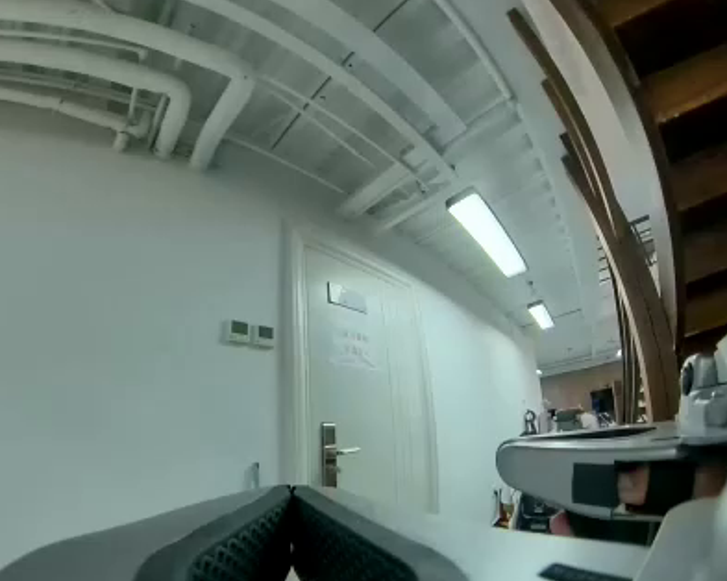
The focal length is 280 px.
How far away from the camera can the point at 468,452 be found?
2.109m

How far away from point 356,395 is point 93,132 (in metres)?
1.717

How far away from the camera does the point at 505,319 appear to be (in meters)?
4.652

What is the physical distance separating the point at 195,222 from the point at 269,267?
0.373m

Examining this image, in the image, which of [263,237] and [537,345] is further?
[537,345]

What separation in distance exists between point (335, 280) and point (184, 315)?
85.9 cm

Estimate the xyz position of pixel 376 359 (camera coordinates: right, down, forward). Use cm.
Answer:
(8.0, 38.3, 155.0)

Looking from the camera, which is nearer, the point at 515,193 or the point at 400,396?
the point at 400,396

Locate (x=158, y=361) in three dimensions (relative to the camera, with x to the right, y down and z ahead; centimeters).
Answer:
(-63.9, 20.4, 69.9)

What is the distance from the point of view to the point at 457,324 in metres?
2.725

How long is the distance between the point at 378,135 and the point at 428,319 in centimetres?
133.8

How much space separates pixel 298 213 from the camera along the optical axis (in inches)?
60.45

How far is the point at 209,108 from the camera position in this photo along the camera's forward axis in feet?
3.837

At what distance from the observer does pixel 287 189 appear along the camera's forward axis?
5.101 ft

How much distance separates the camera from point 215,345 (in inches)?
34.45

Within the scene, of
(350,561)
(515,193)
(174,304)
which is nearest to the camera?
(350,561)

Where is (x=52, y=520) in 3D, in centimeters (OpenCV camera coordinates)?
(-78.0, 57.0, 26.7)

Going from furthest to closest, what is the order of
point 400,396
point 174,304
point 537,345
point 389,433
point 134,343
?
point 537,345
point 400,396
point 389,433
point 174,304
point 134,343

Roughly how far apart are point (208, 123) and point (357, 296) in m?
1.137

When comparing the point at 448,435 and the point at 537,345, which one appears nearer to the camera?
the point at 448,435

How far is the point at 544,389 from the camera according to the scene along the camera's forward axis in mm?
5644

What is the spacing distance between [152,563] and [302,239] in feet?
4.871

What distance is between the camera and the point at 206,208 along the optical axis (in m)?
1.083
